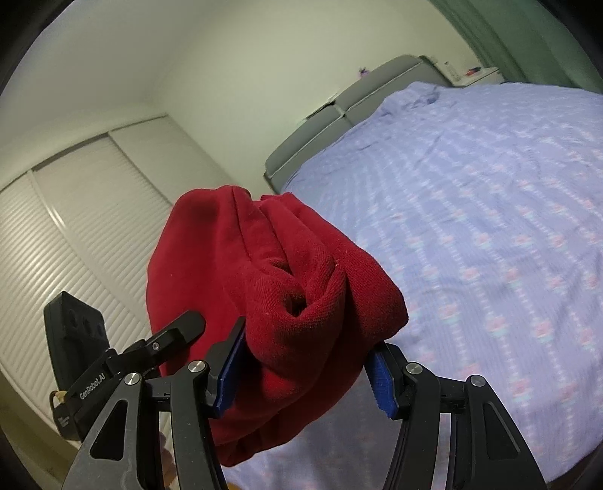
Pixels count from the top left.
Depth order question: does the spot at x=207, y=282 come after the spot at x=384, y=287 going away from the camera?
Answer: Yes.
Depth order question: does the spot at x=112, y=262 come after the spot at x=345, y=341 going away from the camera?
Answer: Yes.
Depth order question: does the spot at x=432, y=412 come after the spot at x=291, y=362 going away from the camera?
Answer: No.
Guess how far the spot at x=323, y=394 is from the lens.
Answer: I'd say 9.7 centimeters.
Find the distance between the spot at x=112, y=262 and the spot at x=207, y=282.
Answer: The distance is about 133.5 centimeters.
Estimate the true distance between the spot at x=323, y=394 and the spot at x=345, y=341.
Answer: Somewhere around 3.2 centimeters.
